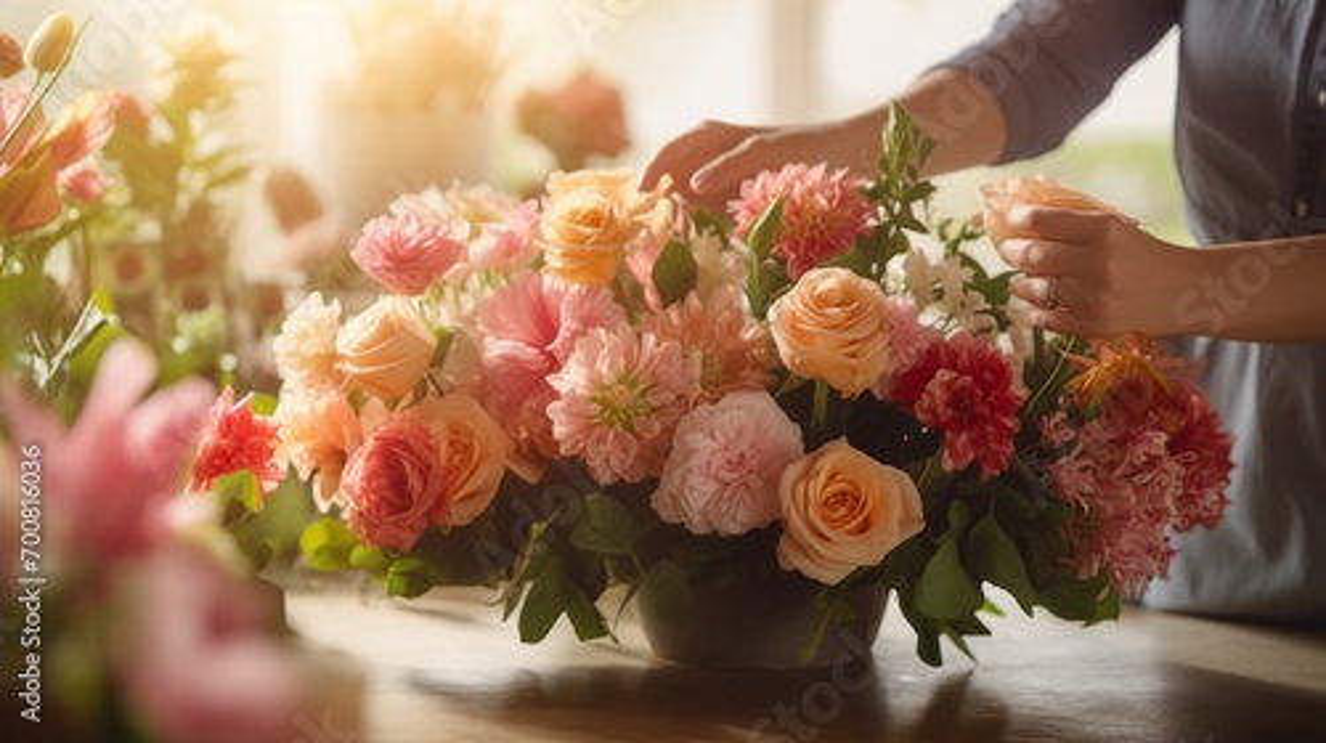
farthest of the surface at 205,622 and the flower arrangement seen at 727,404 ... The flower arrangement seen at 727,404
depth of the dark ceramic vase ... 1.7 metres
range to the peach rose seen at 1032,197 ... 1.7 metres
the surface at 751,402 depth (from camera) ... 1.6 metres
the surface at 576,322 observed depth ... 1.6 metres
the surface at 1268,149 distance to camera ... 2.0 metres
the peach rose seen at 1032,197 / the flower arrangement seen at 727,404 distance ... 0.2 metres
